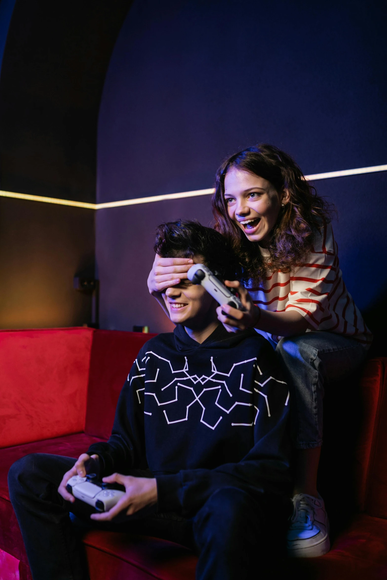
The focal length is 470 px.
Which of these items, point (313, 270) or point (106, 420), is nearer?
point (313, 270)

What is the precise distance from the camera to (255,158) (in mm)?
1432

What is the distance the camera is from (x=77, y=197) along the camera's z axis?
112 inches

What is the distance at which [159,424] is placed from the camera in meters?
1.27

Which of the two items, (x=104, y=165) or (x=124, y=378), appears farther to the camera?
(x=104, y=165)

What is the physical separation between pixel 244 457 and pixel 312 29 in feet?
6.03

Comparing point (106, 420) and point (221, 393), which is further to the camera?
point (106, 420)

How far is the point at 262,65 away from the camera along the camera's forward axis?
86.3 inches

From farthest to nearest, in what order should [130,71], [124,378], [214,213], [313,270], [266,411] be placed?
[130,71], [124,378], [214,213], [313,270], [266,411]

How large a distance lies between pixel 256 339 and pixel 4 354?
120cm

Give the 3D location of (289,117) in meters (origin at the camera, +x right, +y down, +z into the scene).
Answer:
(0.43, -0.78, 2.11)

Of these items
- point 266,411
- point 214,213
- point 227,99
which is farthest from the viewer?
point 227,99

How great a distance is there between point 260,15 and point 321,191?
3.01 ft

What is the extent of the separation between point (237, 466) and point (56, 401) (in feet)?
4.10

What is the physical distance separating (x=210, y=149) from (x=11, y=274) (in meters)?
1.26

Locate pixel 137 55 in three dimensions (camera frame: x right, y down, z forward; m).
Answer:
(-0.32, -1.36, 2.72)

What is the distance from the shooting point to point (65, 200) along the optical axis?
2.78 meters

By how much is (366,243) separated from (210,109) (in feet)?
3.59

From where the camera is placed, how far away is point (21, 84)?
2.52 m

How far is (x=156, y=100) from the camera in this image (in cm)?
264

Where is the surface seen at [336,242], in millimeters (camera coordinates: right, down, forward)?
(615, -204, 2004)

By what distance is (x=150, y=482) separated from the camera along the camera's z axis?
38.2 inches

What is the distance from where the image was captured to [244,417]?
1.16m
